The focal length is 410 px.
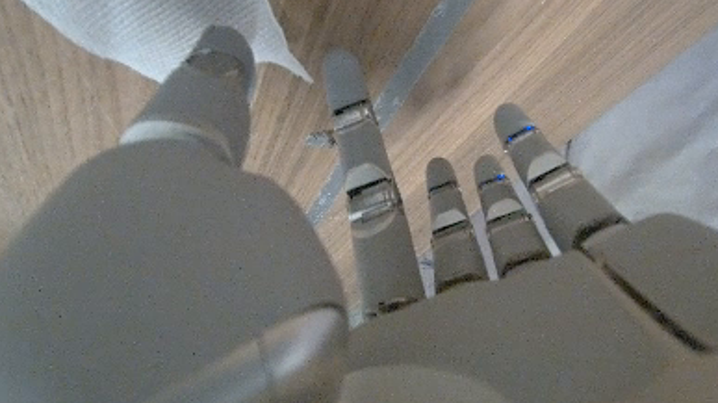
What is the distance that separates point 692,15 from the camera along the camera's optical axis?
0.848 feet

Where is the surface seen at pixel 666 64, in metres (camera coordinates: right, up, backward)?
(0.258, 0.106, -0.317)

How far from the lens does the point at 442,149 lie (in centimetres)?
30.4

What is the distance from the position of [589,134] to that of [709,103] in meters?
0.100

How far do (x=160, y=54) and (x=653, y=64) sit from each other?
0.350 m

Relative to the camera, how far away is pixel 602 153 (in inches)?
14.80

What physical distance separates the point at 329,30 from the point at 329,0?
0.014 m

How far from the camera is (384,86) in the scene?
20.8 centimetres

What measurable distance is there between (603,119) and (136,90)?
38.1 centimetres

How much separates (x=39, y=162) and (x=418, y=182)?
243 mm

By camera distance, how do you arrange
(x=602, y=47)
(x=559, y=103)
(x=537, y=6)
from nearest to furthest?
1. (x=537, y=6)
2. (x=602, y=47)
3. (x=559, y=103)

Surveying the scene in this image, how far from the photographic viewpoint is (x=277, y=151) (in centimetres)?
22.6

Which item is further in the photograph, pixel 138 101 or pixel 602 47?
pixel 602 47

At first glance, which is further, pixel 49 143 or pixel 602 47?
pixel 602 47

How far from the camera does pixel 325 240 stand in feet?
1.272

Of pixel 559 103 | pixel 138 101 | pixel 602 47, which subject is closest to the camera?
pixel 138 101

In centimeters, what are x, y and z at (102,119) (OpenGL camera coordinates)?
(-9.5, 2.9, -16.5)

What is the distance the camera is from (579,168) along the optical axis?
397mm

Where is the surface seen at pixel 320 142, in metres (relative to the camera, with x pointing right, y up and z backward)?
(-0.020, 0.031, -0.230)

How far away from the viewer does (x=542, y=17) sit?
0.202m

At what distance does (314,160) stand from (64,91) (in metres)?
0.125

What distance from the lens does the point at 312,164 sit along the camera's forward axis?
0.253 meters
